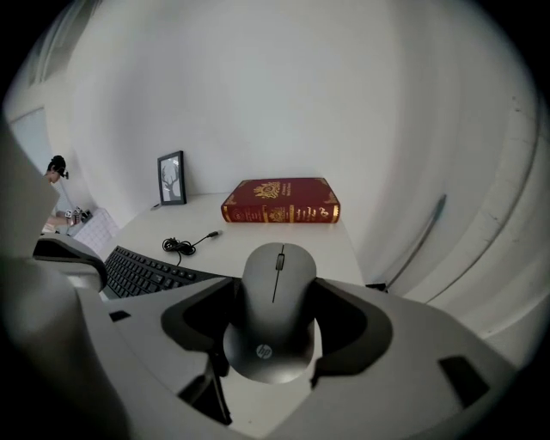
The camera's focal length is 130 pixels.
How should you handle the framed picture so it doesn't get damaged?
Grip the frame gently by its edges.
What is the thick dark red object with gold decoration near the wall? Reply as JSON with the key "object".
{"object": "book"}
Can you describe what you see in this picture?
A gripper holds a grey computer mouse above a white desk with a black keyboard, a coiled cable, a framed picture and a thick red book, while a person is partly visible in the background at left.
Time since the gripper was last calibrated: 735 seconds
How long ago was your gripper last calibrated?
735 seconds ago
Could you estimate how far point (233, 168) is from the camera?
Somewhere near 0.418 metres.
I need to know if point (376, 277) is closer than 0.3 metres to the camera. True or false?
false
distance from camera to the dark grey wireless mouse at (275, 310)?
Looks like 0.070 metres.
